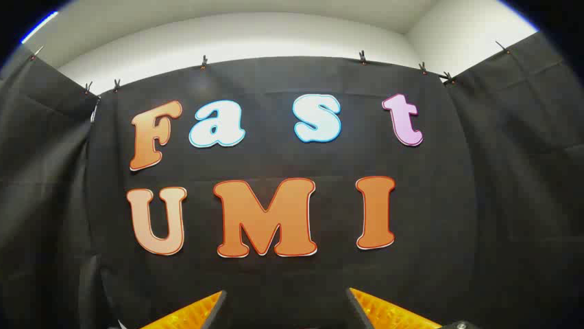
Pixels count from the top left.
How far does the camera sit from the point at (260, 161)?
0.780 meters

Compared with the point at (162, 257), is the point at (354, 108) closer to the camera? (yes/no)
no

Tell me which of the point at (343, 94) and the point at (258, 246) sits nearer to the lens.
the point at (258, 246)

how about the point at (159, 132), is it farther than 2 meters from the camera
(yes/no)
no

